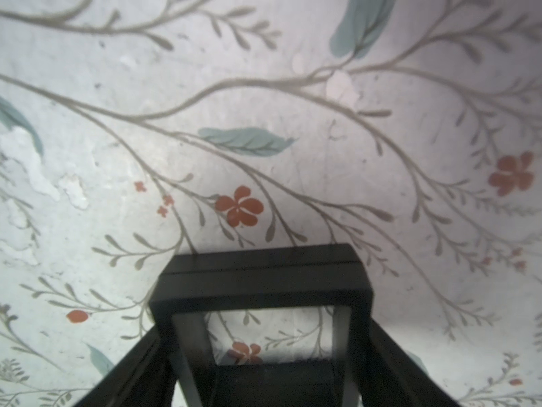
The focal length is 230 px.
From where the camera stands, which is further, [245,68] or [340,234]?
[340,234]

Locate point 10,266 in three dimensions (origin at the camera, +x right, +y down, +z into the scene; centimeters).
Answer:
(-11.0, 2.5, 9.3)

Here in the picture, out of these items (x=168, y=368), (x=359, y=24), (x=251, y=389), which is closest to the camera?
(x=359, y=24)

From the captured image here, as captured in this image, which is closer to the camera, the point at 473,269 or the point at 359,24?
the point at 359,24

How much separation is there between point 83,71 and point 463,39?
0.352 feet

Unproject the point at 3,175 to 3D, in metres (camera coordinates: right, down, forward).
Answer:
(-0.094, -0.009, 0.077)

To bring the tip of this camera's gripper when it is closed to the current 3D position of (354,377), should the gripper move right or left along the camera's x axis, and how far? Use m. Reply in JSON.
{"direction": "right", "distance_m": 0.032}

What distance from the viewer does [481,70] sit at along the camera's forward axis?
65 millimetres

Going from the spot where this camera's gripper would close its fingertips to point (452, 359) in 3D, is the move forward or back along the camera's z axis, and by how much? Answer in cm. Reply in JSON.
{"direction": "forward", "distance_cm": 2.0}

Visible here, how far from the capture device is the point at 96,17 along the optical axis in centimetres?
5.9

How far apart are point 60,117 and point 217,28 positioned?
0.184 ft

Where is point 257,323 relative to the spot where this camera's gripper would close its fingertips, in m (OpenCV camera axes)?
(-0.005, 0.001, 0.006)

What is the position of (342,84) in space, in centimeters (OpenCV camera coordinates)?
(2.1, -3.2, 6.6)

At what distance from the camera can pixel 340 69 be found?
65 mm

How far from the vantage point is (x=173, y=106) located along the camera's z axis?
0.07 meters

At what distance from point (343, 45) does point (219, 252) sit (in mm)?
75

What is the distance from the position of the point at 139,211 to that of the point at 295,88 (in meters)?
0.07

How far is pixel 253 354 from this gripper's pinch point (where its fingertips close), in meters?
0.03

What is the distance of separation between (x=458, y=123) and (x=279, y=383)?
0.393 ft

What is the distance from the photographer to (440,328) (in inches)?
4.23

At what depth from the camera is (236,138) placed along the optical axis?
72mm

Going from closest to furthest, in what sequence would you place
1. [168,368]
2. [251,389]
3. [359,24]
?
[359,24] < [168,368] < [251,389]

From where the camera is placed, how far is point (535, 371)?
12.0 cm

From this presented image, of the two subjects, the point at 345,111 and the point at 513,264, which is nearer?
the point at 345,111

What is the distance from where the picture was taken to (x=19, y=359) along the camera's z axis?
0.12 metres

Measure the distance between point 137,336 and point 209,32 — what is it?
12.4 centimetres

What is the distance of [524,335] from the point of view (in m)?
0.11
